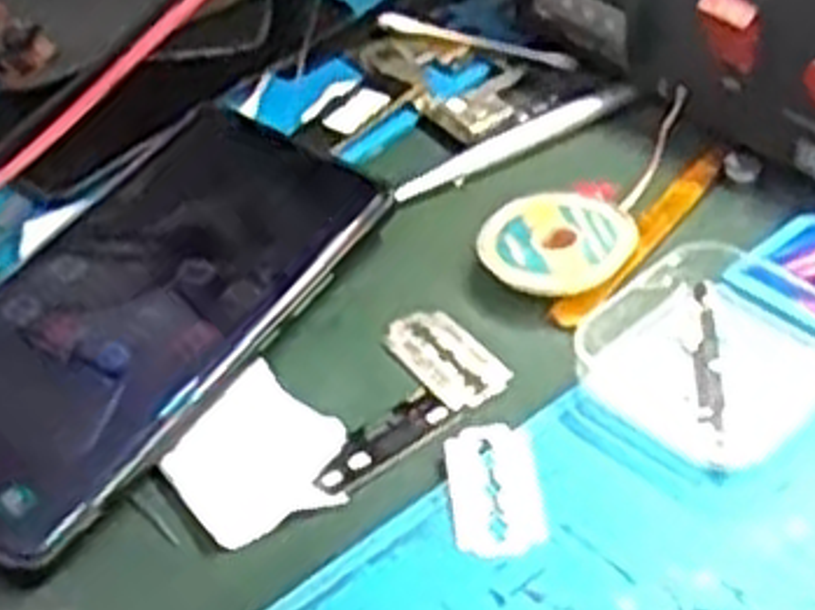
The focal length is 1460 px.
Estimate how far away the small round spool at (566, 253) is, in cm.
43.3
